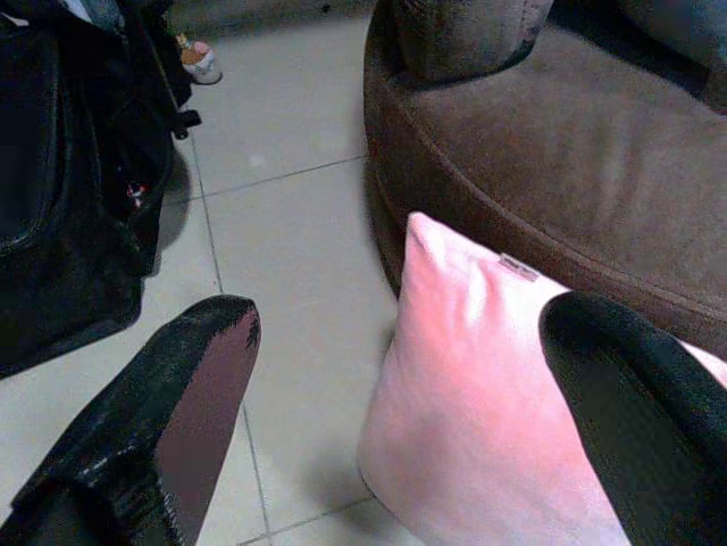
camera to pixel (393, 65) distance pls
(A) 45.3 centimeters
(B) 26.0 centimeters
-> A
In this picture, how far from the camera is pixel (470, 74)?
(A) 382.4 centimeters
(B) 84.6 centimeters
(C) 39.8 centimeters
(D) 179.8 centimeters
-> C
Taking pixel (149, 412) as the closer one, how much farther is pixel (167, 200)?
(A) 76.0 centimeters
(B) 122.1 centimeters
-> A
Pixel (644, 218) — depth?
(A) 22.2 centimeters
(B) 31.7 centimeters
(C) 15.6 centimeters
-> B
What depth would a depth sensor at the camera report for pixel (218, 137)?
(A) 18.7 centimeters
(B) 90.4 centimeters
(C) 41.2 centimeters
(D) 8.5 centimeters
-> B
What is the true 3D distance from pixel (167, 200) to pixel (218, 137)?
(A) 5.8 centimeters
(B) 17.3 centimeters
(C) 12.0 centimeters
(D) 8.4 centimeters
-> B
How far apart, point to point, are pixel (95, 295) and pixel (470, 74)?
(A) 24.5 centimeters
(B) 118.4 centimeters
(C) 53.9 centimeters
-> C
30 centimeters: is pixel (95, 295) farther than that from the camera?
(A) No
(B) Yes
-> B
